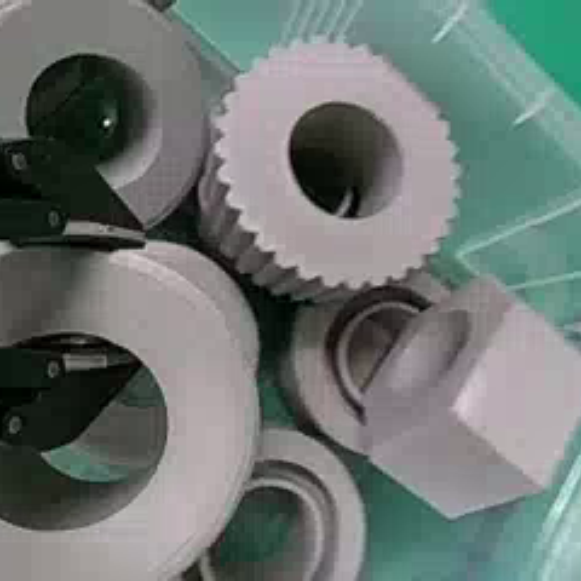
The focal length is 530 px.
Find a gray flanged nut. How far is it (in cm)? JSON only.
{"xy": [485, 381], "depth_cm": 18.4}
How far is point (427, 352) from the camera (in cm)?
23.3
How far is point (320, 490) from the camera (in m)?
0.25
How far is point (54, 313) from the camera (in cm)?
14.0
